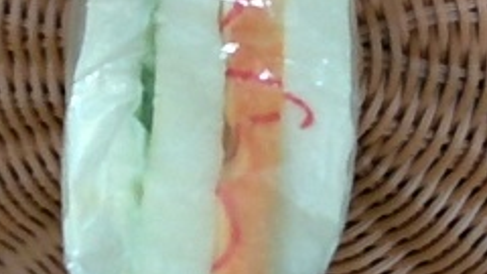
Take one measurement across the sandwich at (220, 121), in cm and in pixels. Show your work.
True span ≈ 4.9 cm
Edge pixels: (65, 121), (356, 121)
Span in pixels = 356 − 65 = 291 px
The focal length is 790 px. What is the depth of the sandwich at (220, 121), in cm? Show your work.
Depth = focal length × true span ÷ span in pixels = 790 × 4.9 ÷ 291 = 13.3 cm
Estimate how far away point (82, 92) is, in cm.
13.4
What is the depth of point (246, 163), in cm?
12.7
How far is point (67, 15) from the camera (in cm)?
21.5
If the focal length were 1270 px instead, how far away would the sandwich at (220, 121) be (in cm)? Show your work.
Depth = focal length × true span ÷ span in pixels = 1270 × 4.9 ÷ 291 = 21.4 cm
